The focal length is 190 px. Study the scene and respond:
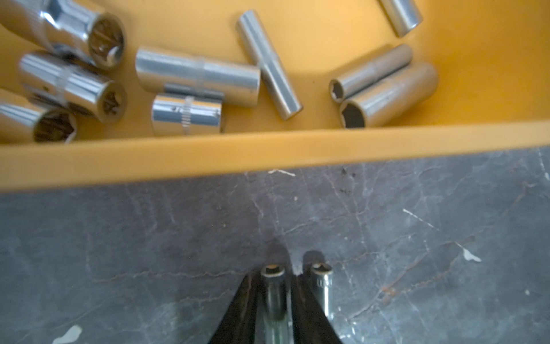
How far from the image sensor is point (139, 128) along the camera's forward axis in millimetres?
86

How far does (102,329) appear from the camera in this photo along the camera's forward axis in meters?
0.09

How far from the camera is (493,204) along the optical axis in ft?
0.42

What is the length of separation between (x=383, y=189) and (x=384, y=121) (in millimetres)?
39

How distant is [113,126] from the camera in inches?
3.34

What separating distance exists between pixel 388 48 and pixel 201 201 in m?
0.13

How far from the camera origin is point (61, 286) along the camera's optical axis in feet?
0.27

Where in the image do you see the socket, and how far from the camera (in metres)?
[274, 293], 0.091 metres

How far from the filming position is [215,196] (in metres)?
0.10

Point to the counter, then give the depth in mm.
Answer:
(417, 232), 117 mm

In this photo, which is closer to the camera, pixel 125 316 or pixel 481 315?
pixel 125 316

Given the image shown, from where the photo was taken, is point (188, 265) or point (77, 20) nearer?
point (77, 20)

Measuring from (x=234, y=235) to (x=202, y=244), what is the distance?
16 mm

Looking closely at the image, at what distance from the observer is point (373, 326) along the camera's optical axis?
0.363 ft

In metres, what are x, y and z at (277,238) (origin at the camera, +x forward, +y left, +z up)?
(0.101, -0.002, -0.032)

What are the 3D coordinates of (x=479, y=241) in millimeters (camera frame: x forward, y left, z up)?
(126, -135, -41)

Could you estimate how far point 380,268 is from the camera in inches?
4.41

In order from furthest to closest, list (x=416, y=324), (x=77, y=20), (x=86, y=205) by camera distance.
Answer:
(x=416, y=324) → (x=86, y=205) → (x=77, y=20)

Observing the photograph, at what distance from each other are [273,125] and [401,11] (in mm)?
92
